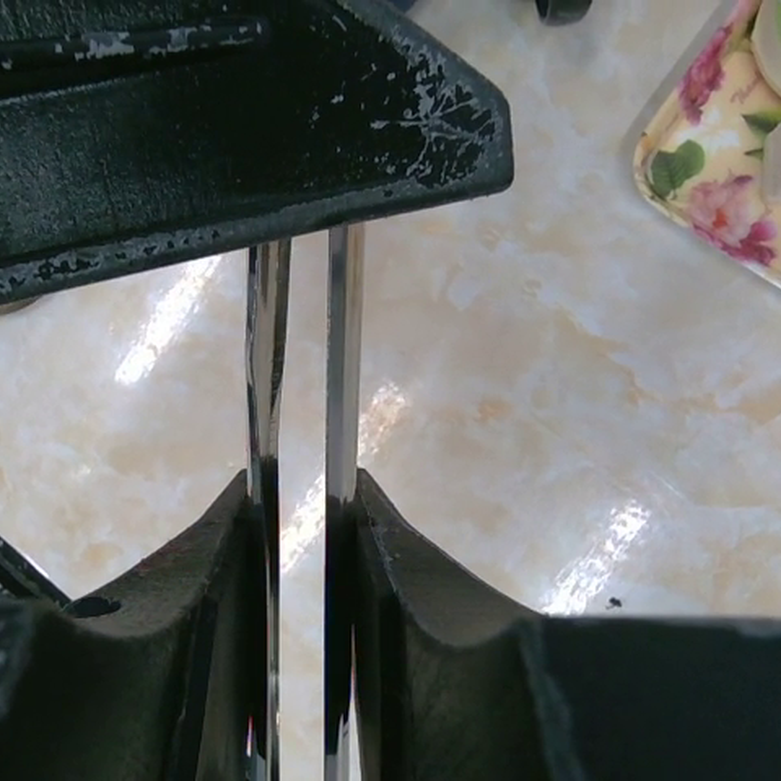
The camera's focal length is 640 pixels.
Query: The distance from the gripper fingertips to the tray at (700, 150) is what? Tell me briefly.
Result: My estimate: 23.8 cm.
